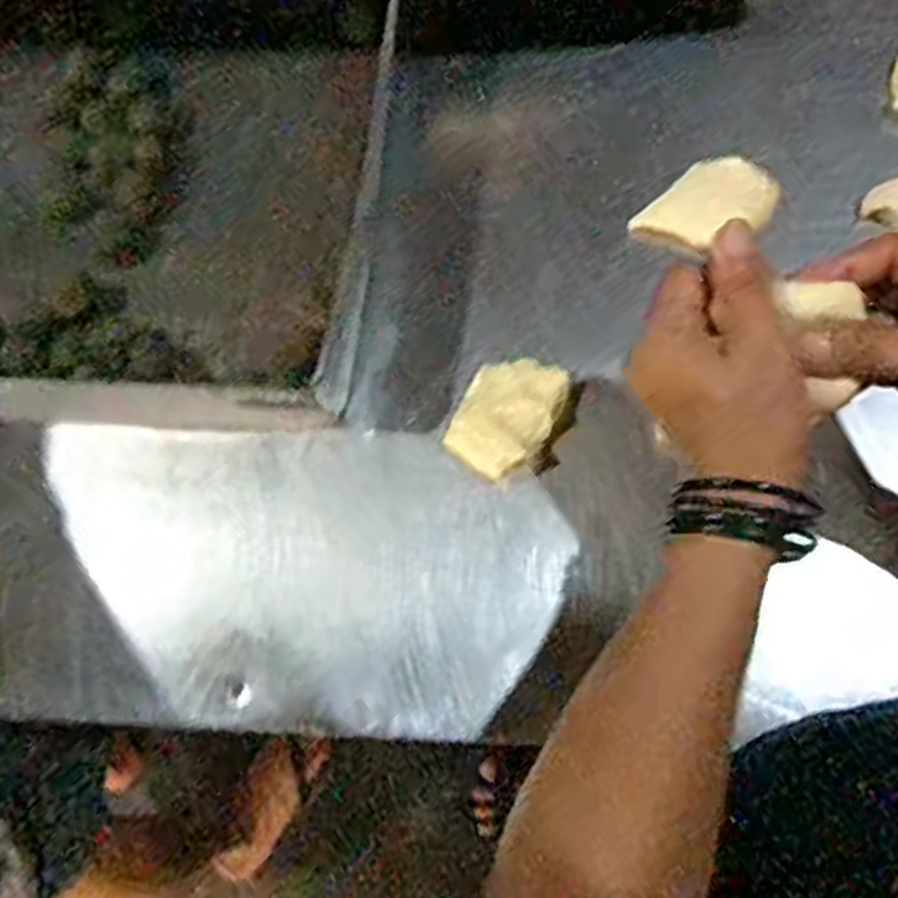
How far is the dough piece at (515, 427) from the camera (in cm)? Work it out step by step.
Edges: (552, 365), (487, 481)
Actual span ~ 8.1 cm
Span in pixels = sqrt((552 - 487)**2 + (481 - 365)**2) = 133 px
Focal length ~ 910 px
Depth = focal length * actual span / span in pixels = 910 * 8.1 / 133 = 55.4 cm
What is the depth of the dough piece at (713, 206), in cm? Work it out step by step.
Edges: (655, 244), (752, 161)
Actual span ~ 8.3 cm
Span in pixels = sqrt((752 - 655)**2 + (244 - 161)**2) = 128 px
Depth = focal length * actual span / span in pixels = 910 * 8.3 / 128 = 59.0 cm
